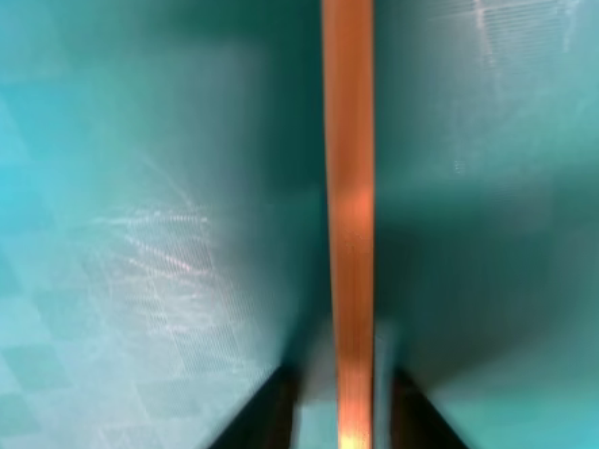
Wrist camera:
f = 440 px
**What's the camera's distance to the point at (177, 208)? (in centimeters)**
8.3 centimeters

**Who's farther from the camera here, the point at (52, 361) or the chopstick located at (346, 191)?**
the point at (52, 361)

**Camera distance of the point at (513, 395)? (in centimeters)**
9.5 centimeters

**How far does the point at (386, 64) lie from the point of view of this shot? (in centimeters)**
6.9 centimeters

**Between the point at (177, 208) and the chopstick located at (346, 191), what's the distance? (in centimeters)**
3.3 centimeters

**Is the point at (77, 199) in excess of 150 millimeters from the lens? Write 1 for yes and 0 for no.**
0

